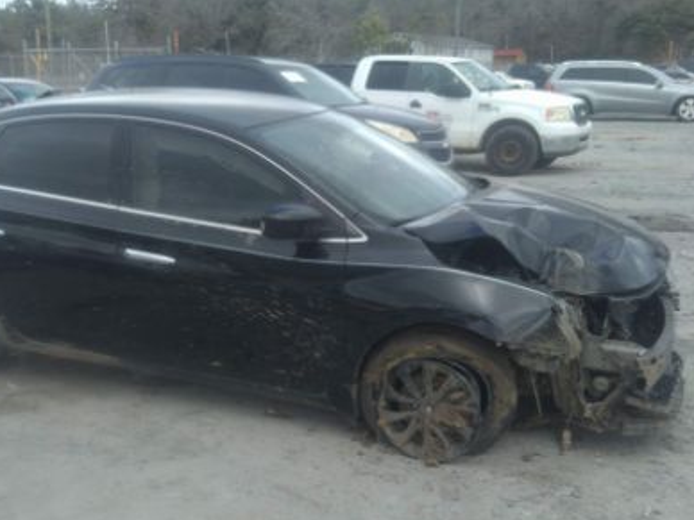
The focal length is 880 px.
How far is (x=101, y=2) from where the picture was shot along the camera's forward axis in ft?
174

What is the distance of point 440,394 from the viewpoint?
4.26 m

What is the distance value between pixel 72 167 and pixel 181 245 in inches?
35.3

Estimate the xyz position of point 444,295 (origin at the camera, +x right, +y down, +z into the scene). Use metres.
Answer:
(0.45, 0.17, 4.14)

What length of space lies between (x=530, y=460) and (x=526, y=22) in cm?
6966

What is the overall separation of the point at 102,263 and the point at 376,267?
4.96 feet

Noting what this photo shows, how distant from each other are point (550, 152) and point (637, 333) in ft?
34.2

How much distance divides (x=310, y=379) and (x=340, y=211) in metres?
0.85

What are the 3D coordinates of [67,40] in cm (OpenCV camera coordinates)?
(-1691, -1331, 5286)

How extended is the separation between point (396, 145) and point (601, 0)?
218 feet

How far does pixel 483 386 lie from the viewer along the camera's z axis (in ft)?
13.9

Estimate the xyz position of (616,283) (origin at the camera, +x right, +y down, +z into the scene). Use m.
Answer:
(1.32, 0.12, 4.50)

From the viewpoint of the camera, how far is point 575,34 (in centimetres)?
6828

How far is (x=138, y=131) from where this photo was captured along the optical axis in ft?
15.6

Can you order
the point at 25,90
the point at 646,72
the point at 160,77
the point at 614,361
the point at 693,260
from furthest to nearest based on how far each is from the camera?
the point at 646,72 > the point at 25,90 > the point at 160,77 > the point at 693,260 > the point at 614,361

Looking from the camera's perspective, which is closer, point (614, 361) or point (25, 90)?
point (614, 361)

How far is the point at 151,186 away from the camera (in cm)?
468

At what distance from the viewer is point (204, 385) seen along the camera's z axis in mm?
4740

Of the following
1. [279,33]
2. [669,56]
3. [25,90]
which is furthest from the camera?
[669,56]

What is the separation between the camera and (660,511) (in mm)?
3933

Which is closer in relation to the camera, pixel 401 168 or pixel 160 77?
pixel 401 168

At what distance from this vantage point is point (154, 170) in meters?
4.69
